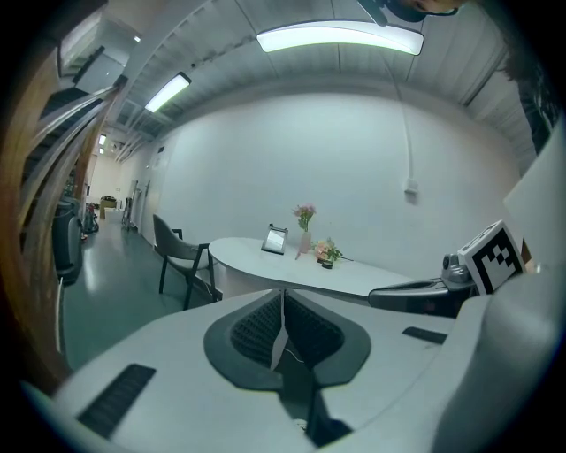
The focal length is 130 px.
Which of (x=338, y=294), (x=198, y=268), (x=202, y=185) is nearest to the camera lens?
(x=338, y=294)

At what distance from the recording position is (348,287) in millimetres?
410

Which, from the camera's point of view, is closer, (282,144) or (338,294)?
(338,294)

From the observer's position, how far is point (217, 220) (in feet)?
4.167

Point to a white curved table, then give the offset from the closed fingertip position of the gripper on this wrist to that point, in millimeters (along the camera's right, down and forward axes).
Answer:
(264, 259), offset (-82, 93, 430)

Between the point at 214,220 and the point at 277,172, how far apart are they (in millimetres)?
791

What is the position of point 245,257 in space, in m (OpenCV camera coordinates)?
(-0.146, 0.132, 0.505)

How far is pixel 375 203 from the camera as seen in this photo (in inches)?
32.62

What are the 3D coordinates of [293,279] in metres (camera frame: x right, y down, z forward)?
(0.034, 0.177, 0.413)

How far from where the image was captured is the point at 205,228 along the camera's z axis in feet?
4.362

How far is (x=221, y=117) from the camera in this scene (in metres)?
1.428

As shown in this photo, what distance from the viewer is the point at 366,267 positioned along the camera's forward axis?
73.2cm

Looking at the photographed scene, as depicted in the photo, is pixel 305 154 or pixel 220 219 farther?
pixel 220 219

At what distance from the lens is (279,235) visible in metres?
0.736

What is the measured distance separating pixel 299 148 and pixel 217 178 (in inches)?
35.79

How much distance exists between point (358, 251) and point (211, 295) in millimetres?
1484

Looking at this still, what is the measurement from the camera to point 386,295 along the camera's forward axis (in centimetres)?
13.1

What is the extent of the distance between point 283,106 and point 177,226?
1951 mm
